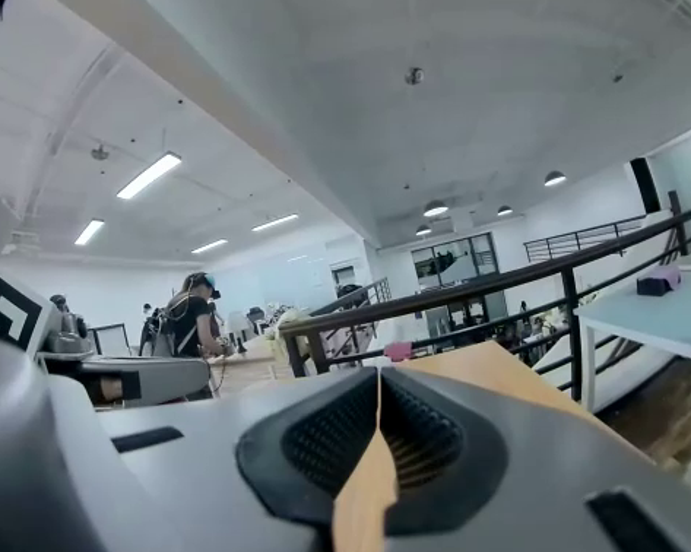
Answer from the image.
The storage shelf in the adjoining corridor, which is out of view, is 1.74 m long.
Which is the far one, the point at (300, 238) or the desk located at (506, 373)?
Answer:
The point at (300, 238)
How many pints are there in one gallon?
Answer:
Eight pints.
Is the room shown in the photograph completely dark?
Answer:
No, it is well lit.
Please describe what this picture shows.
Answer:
The picture shows a wide-angle view past dark gripper fingers into a bright, white-walled indoor space with a dark railing, tables, ceiling lights and a person standing on the left.
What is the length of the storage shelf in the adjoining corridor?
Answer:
The storage shelf is 1.74 m long.
